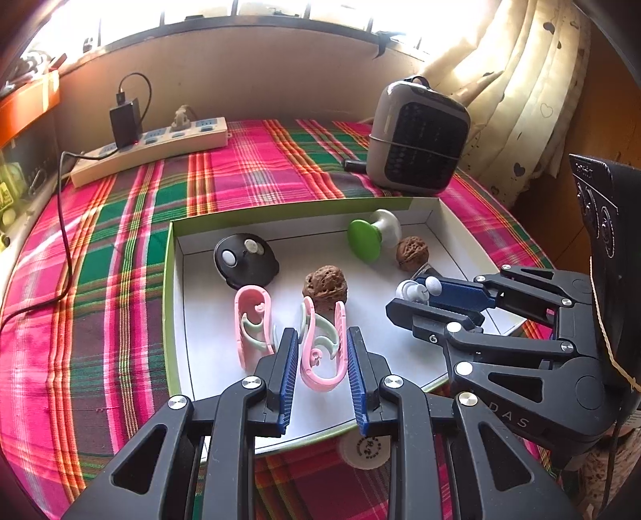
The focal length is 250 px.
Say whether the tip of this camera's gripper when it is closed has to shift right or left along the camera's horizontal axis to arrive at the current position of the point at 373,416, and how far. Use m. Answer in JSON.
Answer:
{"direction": "right", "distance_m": 0.017}

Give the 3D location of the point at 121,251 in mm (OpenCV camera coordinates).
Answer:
(-170, -18, 161)

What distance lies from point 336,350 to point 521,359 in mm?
91

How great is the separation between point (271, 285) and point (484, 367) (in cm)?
13.7

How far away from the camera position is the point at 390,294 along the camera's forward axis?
179 mm

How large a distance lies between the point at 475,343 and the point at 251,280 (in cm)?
12.9

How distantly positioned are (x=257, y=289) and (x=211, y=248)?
61mm

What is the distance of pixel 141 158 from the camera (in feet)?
0.794

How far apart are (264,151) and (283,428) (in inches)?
12.67

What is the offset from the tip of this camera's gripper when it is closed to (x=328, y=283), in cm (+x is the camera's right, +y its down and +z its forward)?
(0.5, -2.8, 1.3)

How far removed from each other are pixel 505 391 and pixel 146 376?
181 millimetres

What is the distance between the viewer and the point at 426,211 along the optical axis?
0.229 meters

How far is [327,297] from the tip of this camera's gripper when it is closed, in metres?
0.024

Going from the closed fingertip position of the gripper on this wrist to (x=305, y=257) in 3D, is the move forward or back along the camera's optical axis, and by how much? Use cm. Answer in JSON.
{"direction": "forward", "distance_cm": 5.6}

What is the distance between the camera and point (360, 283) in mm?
181

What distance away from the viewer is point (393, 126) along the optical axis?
213 mm

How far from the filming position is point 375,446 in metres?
0.098

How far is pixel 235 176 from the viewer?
24.6 centimetres

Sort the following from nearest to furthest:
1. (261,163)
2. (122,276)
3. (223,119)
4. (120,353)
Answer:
(120,353) < (122,276) < (261,163) < (223,119)

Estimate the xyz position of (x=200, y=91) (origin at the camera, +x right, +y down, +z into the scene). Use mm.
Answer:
(-224, -337, 328)

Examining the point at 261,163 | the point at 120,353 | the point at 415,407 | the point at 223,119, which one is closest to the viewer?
the point at 415,407

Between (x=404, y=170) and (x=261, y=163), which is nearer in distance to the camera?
(x=404, y=170)

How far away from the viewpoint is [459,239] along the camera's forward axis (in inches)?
8.11

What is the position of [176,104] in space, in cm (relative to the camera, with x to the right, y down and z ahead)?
(-27.1, -31.5, 32.5)

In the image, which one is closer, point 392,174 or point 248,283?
point 248,283

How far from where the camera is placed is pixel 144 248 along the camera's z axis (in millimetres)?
167

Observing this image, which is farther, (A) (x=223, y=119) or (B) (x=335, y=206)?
(A) (x=223, y=119)
